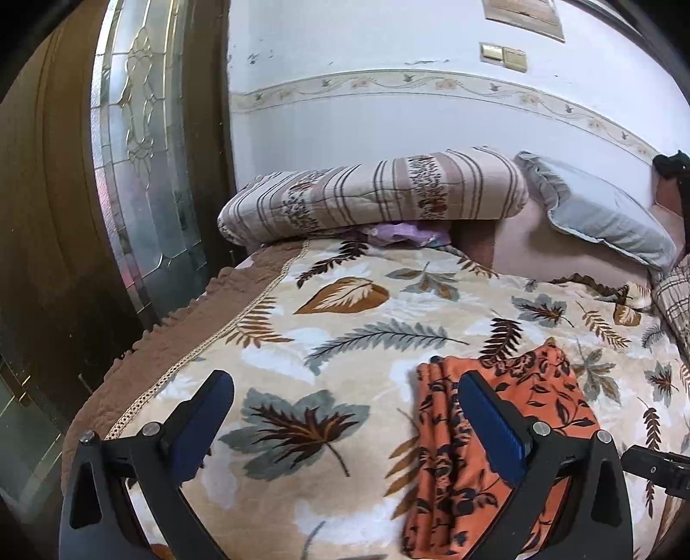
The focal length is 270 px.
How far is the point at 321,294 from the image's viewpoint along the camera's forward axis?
0.50 meters

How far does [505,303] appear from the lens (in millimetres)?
478

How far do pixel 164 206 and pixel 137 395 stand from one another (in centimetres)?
67.1

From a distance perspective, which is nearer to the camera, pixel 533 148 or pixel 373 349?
pixel 373 349

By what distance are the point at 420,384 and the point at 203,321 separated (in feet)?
1.23

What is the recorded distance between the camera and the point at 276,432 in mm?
257

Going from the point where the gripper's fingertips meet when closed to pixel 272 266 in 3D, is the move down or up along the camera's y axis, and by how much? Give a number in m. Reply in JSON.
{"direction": "up", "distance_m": 0.103}

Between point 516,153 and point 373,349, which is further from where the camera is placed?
point 516,153

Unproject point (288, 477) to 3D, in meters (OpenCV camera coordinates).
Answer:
(-0.054, 0.178, 0.212)

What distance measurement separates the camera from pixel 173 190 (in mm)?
700

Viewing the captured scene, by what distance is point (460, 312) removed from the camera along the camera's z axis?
0.45m

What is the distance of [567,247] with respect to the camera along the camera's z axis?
0.50 meters

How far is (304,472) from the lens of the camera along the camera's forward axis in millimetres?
218

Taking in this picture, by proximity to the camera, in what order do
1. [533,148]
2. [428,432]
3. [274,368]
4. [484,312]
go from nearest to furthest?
[428,432], [274,368], [484,312], [533,148]

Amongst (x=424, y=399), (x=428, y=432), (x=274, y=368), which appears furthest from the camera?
(x=274, y=368)

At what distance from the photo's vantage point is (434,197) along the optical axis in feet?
1.58

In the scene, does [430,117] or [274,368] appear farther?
[430,117]

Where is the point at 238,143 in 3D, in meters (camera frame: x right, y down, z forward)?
(-0.432, -0.628, 0.892)

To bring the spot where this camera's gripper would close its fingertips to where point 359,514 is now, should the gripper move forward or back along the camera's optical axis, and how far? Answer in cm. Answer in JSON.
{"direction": "forward", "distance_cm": 4.9}

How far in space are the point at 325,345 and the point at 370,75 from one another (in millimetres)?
901

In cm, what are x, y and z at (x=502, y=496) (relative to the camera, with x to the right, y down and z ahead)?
(13.4, 17.0, 14.5)

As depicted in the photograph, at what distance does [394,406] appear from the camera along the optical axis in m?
0.29

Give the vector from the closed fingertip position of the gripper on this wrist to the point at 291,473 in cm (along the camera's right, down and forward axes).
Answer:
(-5.2, 14.1, 8.6)

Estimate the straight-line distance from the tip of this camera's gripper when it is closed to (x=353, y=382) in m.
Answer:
0.21

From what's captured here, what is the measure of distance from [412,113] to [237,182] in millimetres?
727

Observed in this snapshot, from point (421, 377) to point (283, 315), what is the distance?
0.855 feet

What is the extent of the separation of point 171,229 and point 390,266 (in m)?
0.72
